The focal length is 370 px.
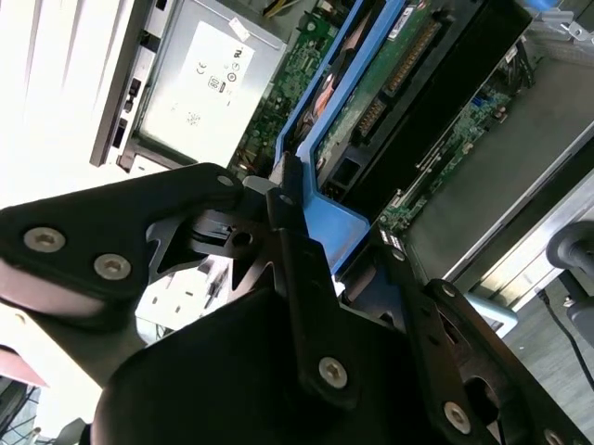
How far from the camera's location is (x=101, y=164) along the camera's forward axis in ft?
0.989

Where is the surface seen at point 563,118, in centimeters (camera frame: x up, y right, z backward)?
(8.9, 23.6, -32.0)

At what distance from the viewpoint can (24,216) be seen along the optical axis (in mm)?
70

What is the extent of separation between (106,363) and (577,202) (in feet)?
2.003

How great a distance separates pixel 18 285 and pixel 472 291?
24.59 inches

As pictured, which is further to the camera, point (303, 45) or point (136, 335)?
point (303, 45)

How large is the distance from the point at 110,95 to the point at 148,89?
0.027 meters

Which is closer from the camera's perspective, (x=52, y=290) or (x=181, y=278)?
(x=52, y=290)

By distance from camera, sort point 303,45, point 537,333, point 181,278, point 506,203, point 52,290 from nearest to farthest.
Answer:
point 52,290 < point 506,203 < point 303,45 < point 181,278 < point 537,333

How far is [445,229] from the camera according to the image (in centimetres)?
40.9

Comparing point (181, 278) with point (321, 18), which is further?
point (181, 278)

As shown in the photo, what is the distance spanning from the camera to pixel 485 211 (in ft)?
1.156

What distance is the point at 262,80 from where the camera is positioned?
27.7 centimetres

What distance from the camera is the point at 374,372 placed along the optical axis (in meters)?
0.078

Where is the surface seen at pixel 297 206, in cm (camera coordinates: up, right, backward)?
(0.4, 0.0, -11.8)

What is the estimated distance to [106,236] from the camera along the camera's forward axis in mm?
75

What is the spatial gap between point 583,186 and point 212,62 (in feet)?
1.660

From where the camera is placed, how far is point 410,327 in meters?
0.090

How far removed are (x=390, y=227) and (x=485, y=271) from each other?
0.555 feet

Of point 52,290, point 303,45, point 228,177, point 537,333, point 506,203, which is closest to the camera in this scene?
point 52,290

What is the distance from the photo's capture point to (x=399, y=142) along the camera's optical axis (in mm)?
128

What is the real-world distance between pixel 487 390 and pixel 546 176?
27.0 centimetres

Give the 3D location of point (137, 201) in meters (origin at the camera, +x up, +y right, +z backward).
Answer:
(0.004, -0.038, -0.088)
